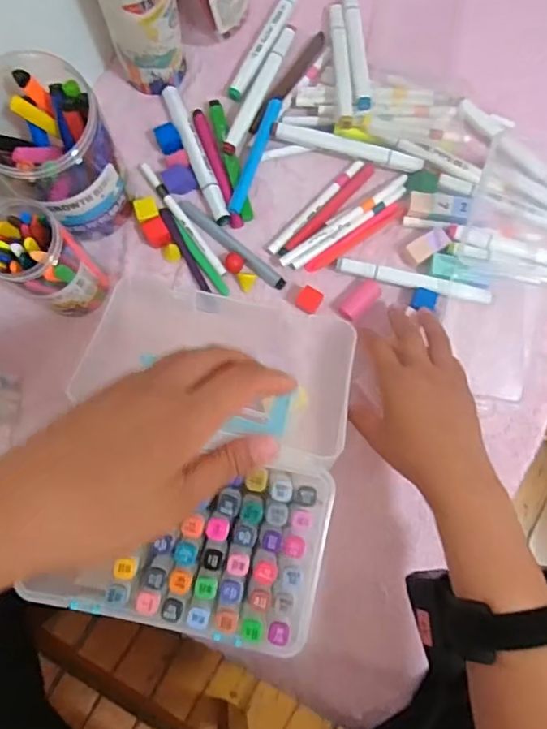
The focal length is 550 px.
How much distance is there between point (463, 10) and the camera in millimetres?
587

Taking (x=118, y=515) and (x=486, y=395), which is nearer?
(x=118, y=515)

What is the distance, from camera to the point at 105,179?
450 millimetres

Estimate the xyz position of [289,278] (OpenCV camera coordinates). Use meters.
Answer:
(0.015, -0.082, 0.523)

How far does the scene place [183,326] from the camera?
1.654ft

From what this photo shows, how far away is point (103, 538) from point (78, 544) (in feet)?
0.034

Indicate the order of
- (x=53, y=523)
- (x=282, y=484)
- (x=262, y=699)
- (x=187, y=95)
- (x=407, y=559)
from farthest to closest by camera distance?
(x=262, y=699), (x=187, y=95), (x=407, y=559), (x=282, y=484), (x=53, y=523)

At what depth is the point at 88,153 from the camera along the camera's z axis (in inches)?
16.81

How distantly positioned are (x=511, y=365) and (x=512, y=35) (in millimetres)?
361

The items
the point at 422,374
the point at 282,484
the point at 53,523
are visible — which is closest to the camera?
the point at 53,523

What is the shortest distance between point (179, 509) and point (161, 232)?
33.5 centimetres

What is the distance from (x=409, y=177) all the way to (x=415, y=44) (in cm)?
15.7

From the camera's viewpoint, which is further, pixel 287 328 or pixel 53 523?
pixel 287 328

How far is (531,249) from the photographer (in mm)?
510

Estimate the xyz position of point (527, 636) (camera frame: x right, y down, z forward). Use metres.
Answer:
(0.159, 0.170, 0.345)

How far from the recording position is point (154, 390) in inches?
10.38

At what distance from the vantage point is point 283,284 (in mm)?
522

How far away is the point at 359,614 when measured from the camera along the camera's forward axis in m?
0.487

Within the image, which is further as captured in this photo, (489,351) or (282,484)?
(489,351)

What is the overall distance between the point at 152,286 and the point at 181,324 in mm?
60

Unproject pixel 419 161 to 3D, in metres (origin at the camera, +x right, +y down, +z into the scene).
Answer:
(0.140, -0.194, 0.528)

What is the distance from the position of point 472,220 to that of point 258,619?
40.1cm

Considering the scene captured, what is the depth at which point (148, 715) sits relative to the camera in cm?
70.7
